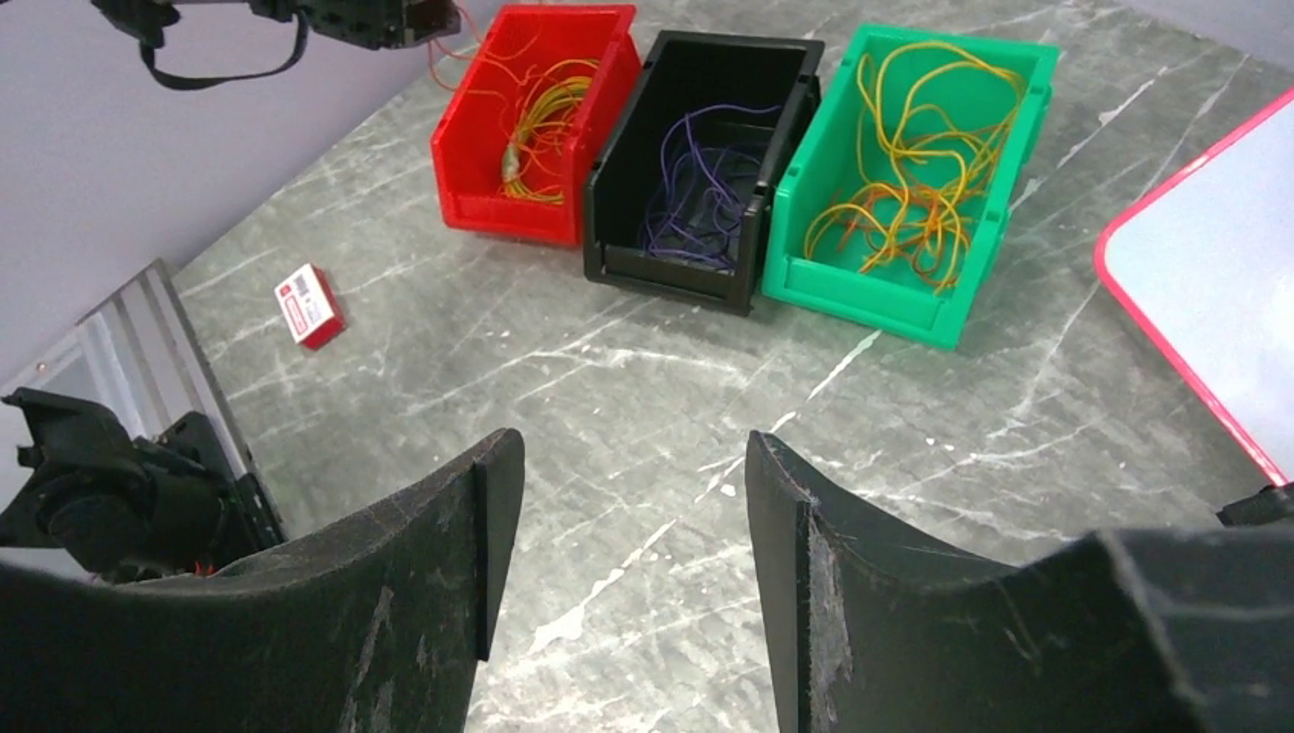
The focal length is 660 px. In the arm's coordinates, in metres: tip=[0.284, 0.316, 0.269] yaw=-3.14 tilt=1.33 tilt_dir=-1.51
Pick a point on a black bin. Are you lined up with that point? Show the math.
Black bin: at (725, 80)
Spot straight below the gripper: (760, 592)
Error right in the image ≈ 0.003 m
Error up in the image ≈ 0.344 m
Image right, in the arm's axes = (cos(yaw), sin(yaw)) = (cos(-3.14), sin(-3.14)) = (-1.000, -0.002)
Image up, in the arm's axes = (-sin(yaw), cos(yaw)) = (0.002, -1.000)
Move = error right · image right + error up · image up = 0.003 · (-1.000, -0.002) + 0.344 · (0.002, -1.000) = (-0.002, -0.344) m
New position = tip + move = (0.284, 0.316) + (-0.002, -0.344) = (0.282, -0.028) m
Distance to move = √((-0.002)² + (-0.344)²) = 0.344 m
Lined up (within 0.02 m)? 0.344 ≥ 0.02, so no
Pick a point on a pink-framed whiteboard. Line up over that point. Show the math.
Pink-framed whiteboard: at (1192, 258)
Spot straight below the gripper: (760, 592)
Error right in the image ≈ 0.246 m
Error up in the image ≈ 0.157 m
Image right, in the arm's axes = (cos(yaw), sin(yaw)) = (cos(-3.14), sin(-3.14)) = (-1.000, -0.002)
Image up, in the arm's axes = (-sin(yaw), cos(yaw)) = (0.002, -1.000)
Move = error right · image right + error up · image up = 0.246 · (-1.000, -0.002) + 0.157 · (0.002, -1.000) = (-0.246, -0.157) m
New position = tip + move = (0.284, 0.316) + (-0.246, -0.157) = (0.038, 0.159) m
Distance to move = √((-0.246)² + (-0.157)²) = 0.292 m
Lined up to begin with (within 0.02 m)? 0.292 ≥ 0.02, so no
